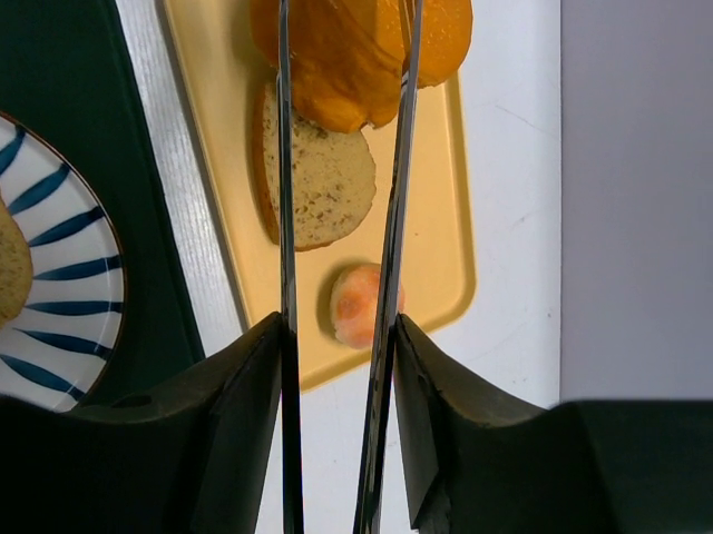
In the image, the striped plate seen at (56, 349) is, relative to the bread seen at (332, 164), on the left.
If the small orange bun were picked up and set down at the yellow tray seen at (224, 69), it would have traveled across the image to the left.
For the bread versus the small orange bun in the camera frame, the vertical direction is up.
